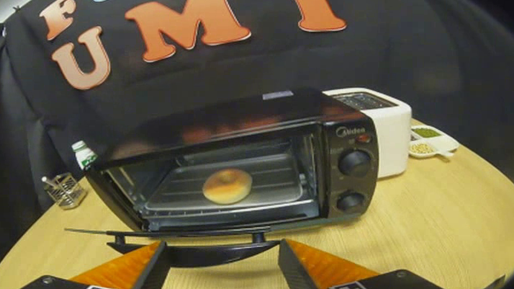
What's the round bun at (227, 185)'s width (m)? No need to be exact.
0.07 m
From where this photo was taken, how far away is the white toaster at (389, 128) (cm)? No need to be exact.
Roughly 30 cm.
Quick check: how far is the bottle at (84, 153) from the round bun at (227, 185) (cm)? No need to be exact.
Estimated: 48 cm.
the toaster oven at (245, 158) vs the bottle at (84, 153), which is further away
That would be the bottle.
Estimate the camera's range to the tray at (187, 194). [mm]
The tray at (187, 194) sits about 366 mm away.
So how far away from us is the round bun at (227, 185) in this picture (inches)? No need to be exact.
I'd estimate 13 in.
